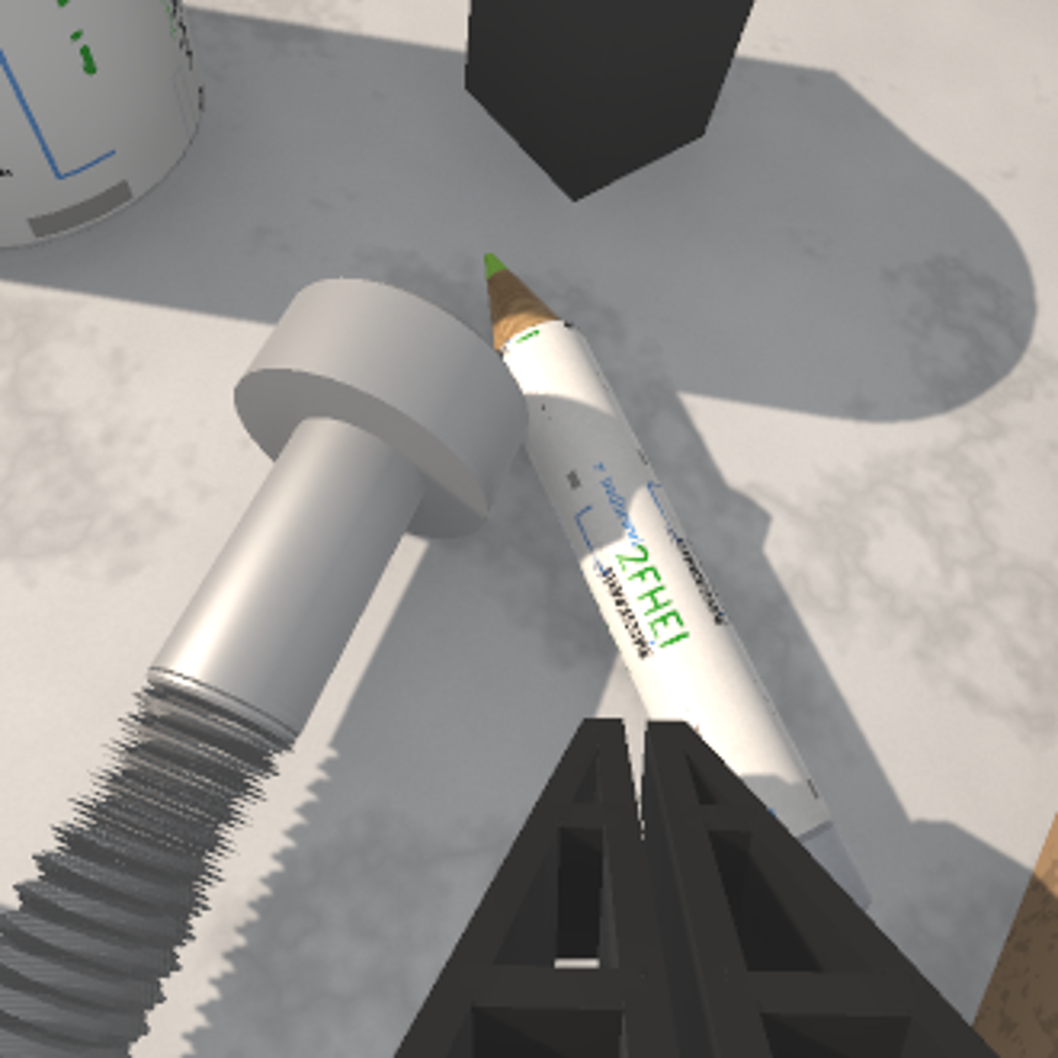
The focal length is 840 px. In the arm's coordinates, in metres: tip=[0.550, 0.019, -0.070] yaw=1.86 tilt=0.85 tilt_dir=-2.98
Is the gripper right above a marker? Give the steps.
Marker: pixel (649, 569)
Where the gripper would land if lowered straight down: (585, 791)
Gap right in the picture ≈ 0.006 m
Gap up in the picture ≈ 0.030 m
Picture right, in the arm's axes = (cos(yaw), sin(yaw)) = (cos(1.86), sin(1.86)) = (-0.285, 0.958)
Picture up, in the arm's axes = (-sin(yaw), cos(yaw)) = (-0.958, -0.285)
Move = gap right × picture right + gap up × picture up = 0.006 × (-0.285, 0.958) + 0.030 × (-0.958, -0.285) = (-0.030, -0.003) m
New position = tip + move = (0.550, 0.019) + (-0.030, -0.003) = (0.520, 0.016) m
Length of the move = √((-0.030)² + (-0.003)²) = 0.030 m
Lined up (within 0.02 m)? 0.030 ≥ 0.02, so no
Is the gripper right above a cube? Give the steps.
Cube: pixel (604, 43)
Where the gripper would land if lowered straight down: (585, 791)
Gap right in the picture ≈ -0.002 m
Gap up in the picture ≈ 0.114 m
Picture right, in the arm's axes = (cos(yaw), sin(yaw)) = (cos(1.86), sin(1.86)) = (-0.285, 0.958)
Picture up, in the arm's axes = (-sin(yaw), cos(yaw)) = (-0.958, -0.285)
Move = gap right × picture right + gap up × picture up = -0.002 × (-0.285, 0.958) + 0.114 × (-0.958, -0.285) = (-0.109, -0.034) m
New position = tip + move = (0.550, 0.019) + (-0.109, -0.034) = (0.441, -0.015) m
Length of the move = √((-0.109)² + (-0.034)²) = 0.114 m
Lined up (within 0.02 m)? 0.114 ≥ 0.02, so no
